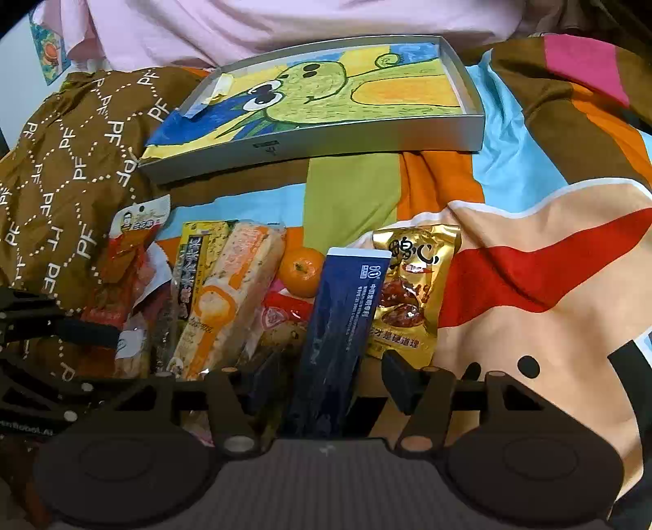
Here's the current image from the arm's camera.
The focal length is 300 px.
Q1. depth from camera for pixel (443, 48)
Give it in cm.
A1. Approximately 28.8 centimeters

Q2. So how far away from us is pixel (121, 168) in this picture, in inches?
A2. Approximately 11.0 inches

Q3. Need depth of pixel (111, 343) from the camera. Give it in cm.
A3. Approximately 18.8 centimeters

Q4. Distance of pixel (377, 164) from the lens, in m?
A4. Approximately 0.236 meters

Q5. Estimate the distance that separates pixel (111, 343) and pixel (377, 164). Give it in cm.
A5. Approximately 25.8 centimeters

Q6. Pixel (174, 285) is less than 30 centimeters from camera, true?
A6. Yes

